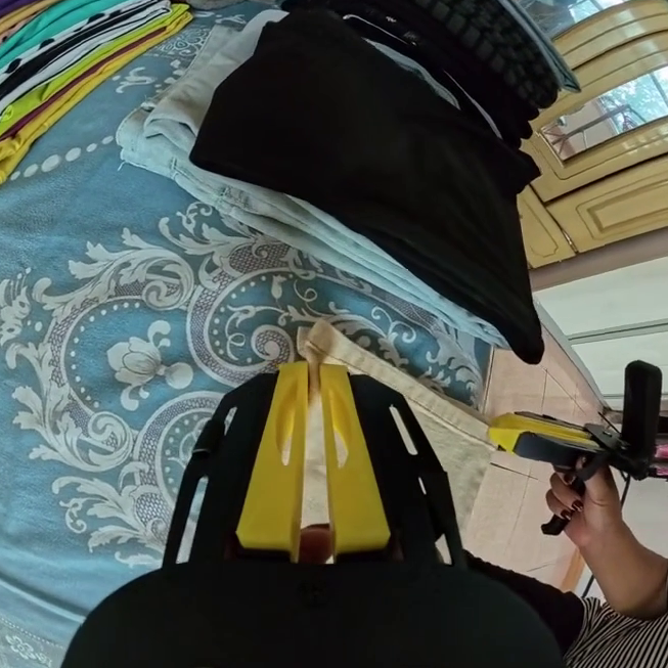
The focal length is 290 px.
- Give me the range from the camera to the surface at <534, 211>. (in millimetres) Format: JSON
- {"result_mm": 1361}
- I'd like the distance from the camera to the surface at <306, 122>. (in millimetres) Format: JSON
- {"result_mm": 230}
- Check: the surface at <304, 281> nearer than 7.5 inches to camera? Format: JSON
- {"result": false}
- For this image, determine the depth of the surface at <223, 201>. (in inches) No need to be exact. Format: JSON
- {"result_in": 10}
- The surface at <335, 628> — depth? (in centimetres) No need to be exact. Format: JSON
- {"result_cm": 3}
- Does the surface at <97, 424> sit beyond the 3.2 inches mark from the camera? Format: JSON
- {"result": true}
